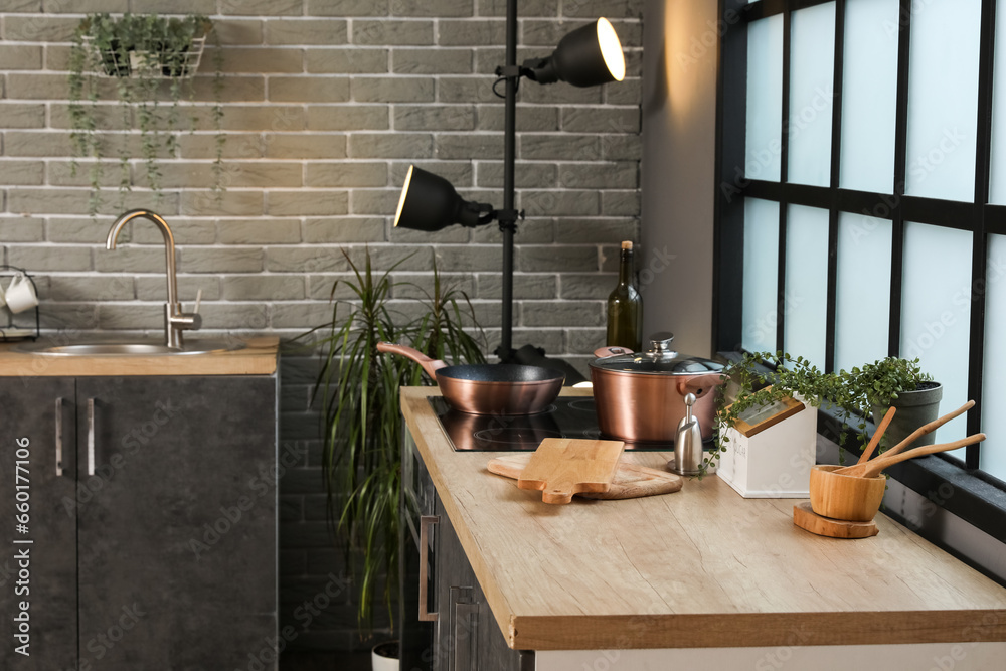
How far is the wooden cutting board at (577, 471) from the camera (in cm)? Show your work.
Edges: (521, 471), (614, 475)
Real size ~ 15.0 cm
Size in pixels = sqrt((614 - 521)**2 + (475 - 471)**2) = 93 px
Focal length ~ 2250 px
Distance from the camera = focal length * real size / size in pixels = 2250 * 15.0 / 93 = 362.9 cm
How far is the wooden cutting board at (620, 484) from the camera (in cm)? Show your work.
Edges: (488, 470), (681, 487)
Real size ~ 31.2 cm
Size in pixels = sqrt((681 - 488)**2 + (487 - 470)**2) = 194 px
Distance from the camera = focal length * real size / size in pixels = 2250 * 31.2 / 194 = 361.9 cm
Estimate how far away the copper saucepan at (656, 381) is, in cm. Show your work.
Edges: (592, 382), (721, 382)
Real size ~ 22.3 cm
Size in pixels = 721 - 592 = 129 px
Distance from the camera = focal length * real size / size in pixels = 2250 * 22.3 / 129 = 389.0 cm
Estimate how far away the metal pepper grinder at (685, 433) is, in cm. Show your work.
Edges: (695, 395), (677, 473)
Real size ~ 13.2 cm
Size in pixels = sqrt((695 - 677)**2 + (473 - 395)**2) = 80 px
Distance from the camera = focal length * real size / size in pixels = 2250 * 13.2 / 80 = 371.2 cm
